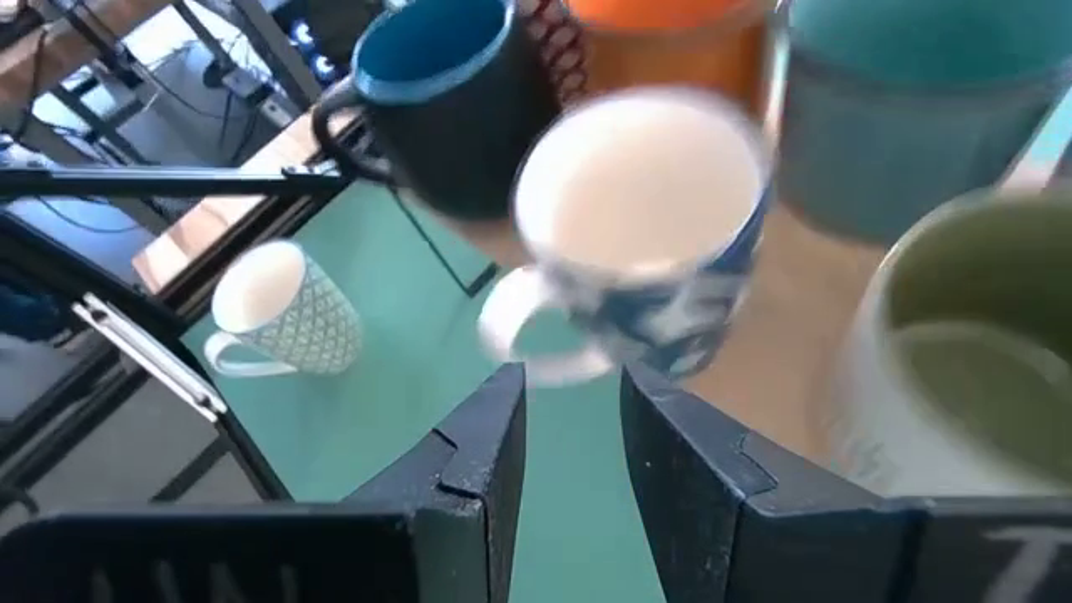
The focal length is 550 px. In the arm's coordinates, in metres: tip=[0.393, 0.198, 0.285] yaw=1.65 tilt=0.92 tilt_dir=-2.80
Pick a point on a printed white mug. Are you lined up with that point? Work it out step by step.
Printed white mug: at (645, 220)
Going straight down, the gripper lands at: (694, 539)
Gap right in the picture ~ 0.013 m (measured parallel to the ground, though from here the point appears left of the landing spot)
Gap up in the picture ~ 0.074 m
Picture right, in the arm's axes = (cos(yaw), sin(yaw)) = (cos(1.65), sin(1.65)) = (-0.079, 0.997)
Picture up, in the arm's axes = (-sin(yaw), cos(yaw)) = (-0.997, -0.079)
Move = gap right * picture right + gap up * picture up = 0.013 * (-0.079, 0.997) + 0.074 * (-0.997, -0.079) = (-0.075, 0.007) m
Target = tip + move = (0.393, 0.198) + (-0.075, 0.007) = (0.318, 0.205) m
Length of the move = sqrt((-0.075)**2 + 0.007**2) = 0.075 m
Lined up (within 0.02 m)? 0.075 >= 0.02, so no
